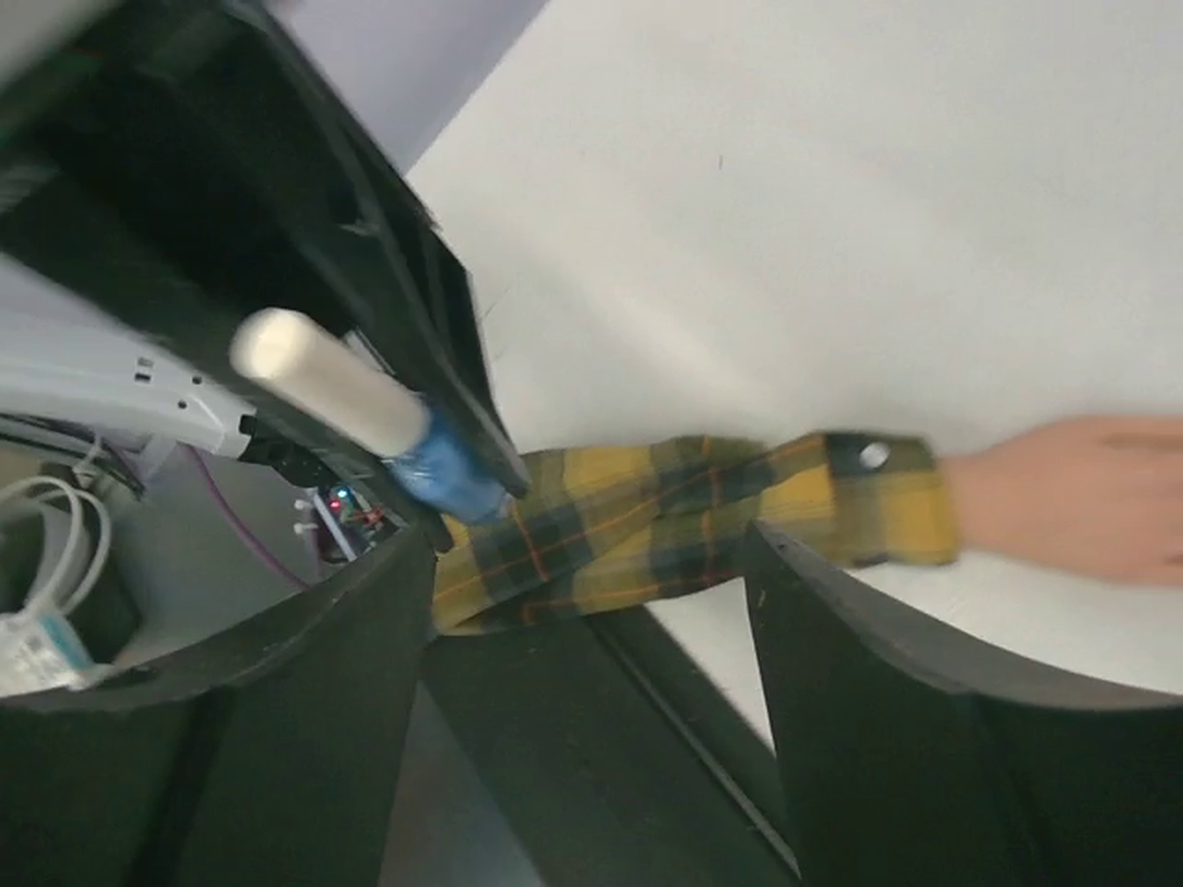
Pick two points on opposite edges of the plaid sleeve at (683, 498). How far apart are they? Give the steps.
Actual span ≈ 9.2 cm
Edge pixels: (675, 441), (697, 590)
Span in the image = √((697 − 675)² + (590 − 441)²) = 151 px
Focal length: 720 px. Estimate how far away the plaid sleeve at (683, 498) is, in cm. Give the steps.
Depth = focal length × actual span ÷ span in the image = 720 × 9.2 ÷ 151 = 43.9 cm
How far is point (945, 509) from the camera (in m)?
0.36
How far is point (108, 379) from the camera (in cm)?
42.1
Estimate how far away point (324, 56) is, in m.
0.67
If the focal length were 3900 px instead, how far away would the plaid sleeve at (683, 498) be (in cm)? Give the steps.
Depth = focal length × actual span ÷ span in the image = 3900 × 9.2 ÷ 151 = 237.6 cm
